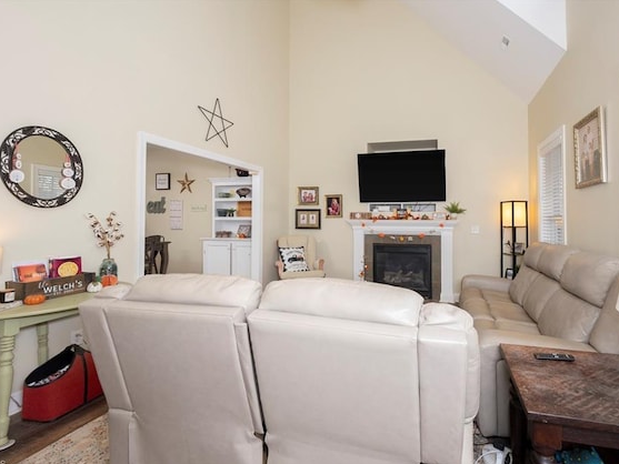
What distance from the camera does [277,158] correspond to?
18.4 feet

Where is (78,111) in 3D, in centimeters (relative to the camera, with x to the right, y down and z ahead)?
(-179, -93, 261)

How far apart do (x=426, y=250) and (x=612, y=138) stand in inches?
120

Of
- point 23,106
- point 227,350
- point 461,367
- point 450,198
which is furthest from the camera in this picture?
point 450,198

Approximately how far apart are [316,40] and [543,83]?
367 cm

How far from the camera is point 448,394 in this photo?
41.6 inches

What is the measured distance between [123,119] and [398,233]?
13.3 feet

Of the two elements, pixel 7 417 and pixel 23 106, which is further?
pixel 23 106

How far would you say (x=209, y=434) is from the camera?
1405 mm

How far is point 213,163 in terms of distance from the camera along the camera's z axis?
595 centimetres

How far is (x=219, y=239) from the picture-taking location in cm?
564

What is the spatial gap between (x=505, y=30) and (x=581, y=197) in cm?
215

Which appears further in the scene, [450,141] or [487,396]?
[450,141]

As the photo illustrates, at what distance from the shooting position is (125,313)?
1.37 m

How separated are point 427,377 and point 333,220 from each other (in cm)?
477

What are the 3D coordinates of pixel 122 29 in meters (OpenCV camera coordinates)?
(-1.62, -1.77, 2.93)

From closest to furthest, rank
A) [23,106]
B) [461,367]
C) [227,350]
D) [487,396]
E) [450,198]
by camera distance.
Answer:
[461,367]
[227,350]
[487,396]
[23,106]
[450,198]

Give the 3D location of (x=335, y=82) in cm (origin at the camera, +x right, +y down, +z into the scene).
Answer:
(45, -261, 581)

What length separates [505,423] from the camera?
1.81 metres

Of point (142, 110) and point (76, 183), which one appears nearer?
point (76, 183)

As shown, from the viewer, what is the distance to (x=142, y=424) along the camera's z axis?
4.99ft

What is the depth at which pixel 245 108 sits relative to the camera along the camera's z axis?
471cm

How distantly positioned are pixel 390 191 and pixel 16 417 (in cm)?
487
